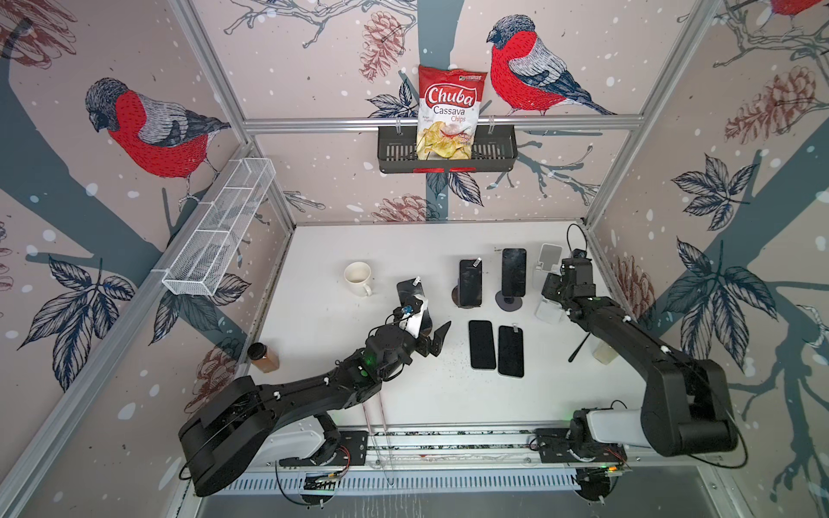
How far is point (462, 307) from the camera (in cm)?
98.8
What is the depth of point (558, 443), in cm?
74.3
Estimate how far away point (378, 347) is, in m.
0.60
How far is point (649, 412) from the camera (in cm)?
45.8
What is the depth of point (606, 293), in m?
1.03
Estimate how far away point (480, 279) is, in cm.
95.1
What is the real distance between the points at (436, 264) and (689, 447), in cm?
78.6
